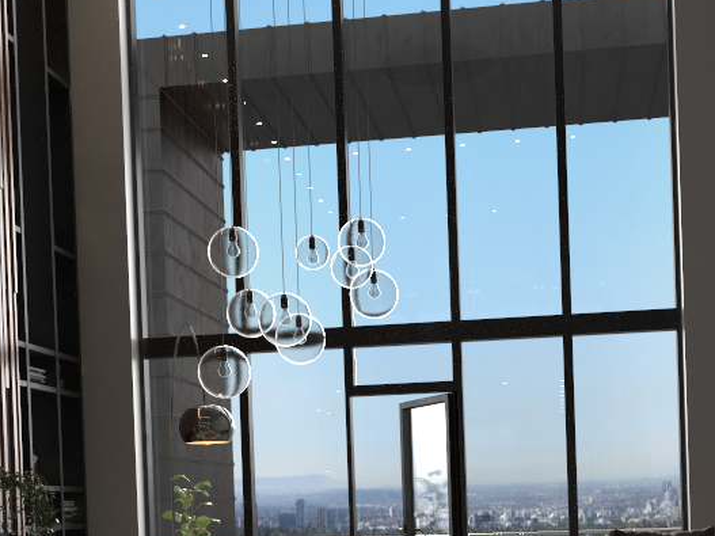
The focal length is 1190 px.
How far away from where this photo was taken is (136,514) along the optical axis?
9.30 meters

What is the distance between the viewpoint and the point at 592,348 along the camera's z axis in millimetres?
9218

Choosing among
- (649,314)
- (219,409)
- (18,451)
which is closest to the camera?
(219,409)

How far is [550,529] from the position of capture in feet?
29.5

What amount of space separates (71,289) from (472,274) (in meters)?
3.19

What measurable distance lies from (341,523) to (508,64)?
381 centimetres

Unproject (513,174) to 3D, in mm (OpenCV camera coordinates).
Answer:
(1218, -707, 9585)

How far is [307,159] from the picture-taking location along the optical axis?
32.4 ft

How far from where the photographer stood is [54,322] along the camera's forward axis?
9.19 m

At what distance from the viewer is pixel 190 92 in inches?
400

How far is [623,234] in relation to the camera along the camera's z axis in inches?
368

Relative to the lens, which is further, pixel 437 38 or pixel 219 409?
pixel 437 38

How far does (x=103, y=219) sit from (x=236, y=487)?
2.37 m

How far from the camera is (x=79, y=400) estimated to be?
375 inches

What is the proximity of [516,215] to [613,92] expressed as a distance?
46.2 inches

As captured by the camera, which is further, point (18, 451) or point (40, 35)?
point (40, 35)

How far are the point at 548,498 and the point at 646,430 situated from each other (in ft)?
2.98

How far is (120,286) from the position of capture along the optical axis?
9676 millimetres

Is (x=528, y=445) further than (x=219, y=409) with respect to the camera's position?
Yes

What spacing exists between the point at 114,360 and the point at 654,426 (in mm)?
4274

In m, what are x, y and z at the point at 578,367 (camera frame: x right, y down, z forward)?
(1.71, 0.75, 9.21)

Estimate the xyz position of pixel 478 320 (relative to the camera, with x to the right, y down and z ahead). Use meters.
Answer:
(0.94, 0.41, 9.30)

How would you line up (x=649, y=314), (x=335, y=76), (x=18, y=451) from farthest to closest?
(x=335, y=76), (x=649, y=314), (x=18, y=451)
